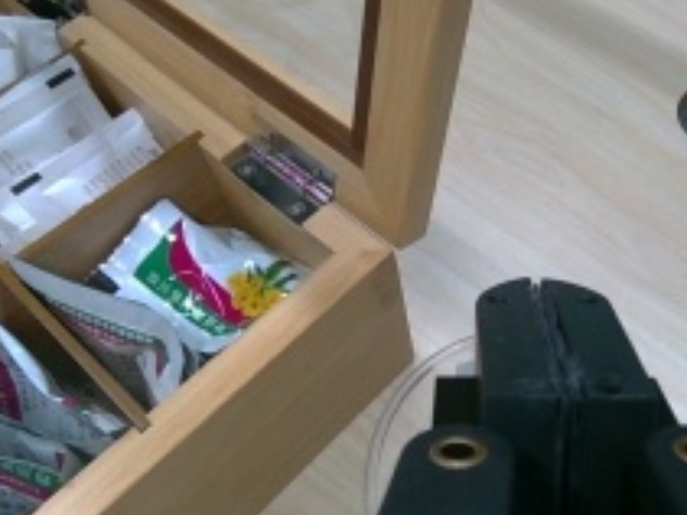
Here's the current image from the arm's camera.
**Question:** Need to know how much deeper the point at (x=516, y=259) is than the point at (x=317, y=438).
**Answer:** About 4.2 cm.

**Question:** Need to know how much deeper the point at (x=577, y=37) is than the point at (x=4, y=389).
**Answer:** About 14.9 cm.

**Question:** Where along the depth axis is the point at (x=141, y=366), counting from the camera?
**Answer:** It's about 21.4 cm away.

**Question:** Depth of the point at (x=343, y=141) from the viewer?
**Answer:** Close to 21.1 cm.

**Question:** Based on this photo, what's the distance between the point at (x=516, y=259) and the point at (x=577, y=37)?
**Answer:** About 14.1 cm, straight-line.

